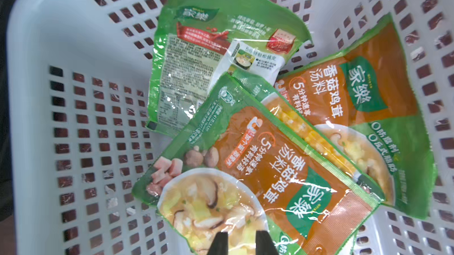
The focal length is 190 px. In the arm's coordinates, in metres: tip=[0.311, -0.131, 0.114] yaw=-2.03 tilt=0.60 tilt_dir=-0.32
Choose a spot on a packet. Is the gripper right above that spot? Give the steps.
Packet: pixel (238, 177)
Going straight down, the gripper lands at: (248, 208)
Error right in the picture ≈ -0.008 m
Error up in the picture ≈ 0.022 m
Picture right, in the arm's axes = (cos(yaw), sin(yaw)) = (cos(-2.03), sin(-2.03)) = (-0.443, -0.896)
Picture up, in the arm's axes = (-sin(yaw), cos(yaw)) = (0.896, -0.443)
Move = error right × picture right + error up × picture up = -0.008 × (-0.443, -0.896) + 0.022 × (0.896, -0.443) = (0.023, -0.003) m
Goal = tip + move = (0.311, -0.131) + (0.023, -0.003) = (0.334, -0.134) m
Length of the move = √(0.023² + (-0.003)²) = 0.023 m
Lined up (within 0.02 m)? 0.023 ≥ 0.02, so no
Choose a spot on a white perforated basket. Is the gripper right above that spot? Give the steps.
White perforated basket: pixel (80, 32)
Going straight down, the gripper lands at: (248, 208)
Error right in the picture ≈ -0.124 m
Error up in the picture ≈ 0.127 m
Picture right, in the arm's axes = (cos(yaw), sin(yaw)) = (cos(-2.03), sin(-2.03)) = (-0.443, -0.896)
Picture up, in the arm's axes = (-sin(yaw), cos(yaw)) = (0.896, -0.443)
Move = error right × picture right + error up × picture up = -0.124 × (-0.443, -0.896) + 0.127 × (0.896, -0.443) = (0.169, 0.055) m
Goal = tip + move = (0.311, -0.131) + (0.169, 0.055) = (0.480, -0.076) m
Length of the move = √(0.169² + 0.055²) = 0.178 m
Lined up (within 0.02 m)? 0.178 ≥ 0.02, so no
